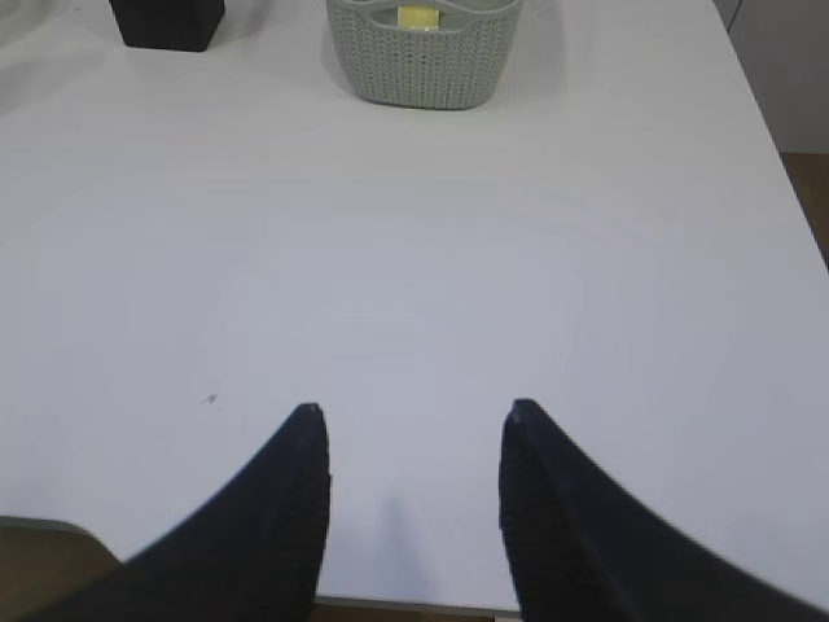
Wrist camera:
Report the horizontal and vertical correction that brings the gripper in line with the basket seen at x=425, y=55.
Slide 19 millimeters right and 33 millimeters up.
What's the remaining forward stroke to the basket?
I'd say 407 millimeters.
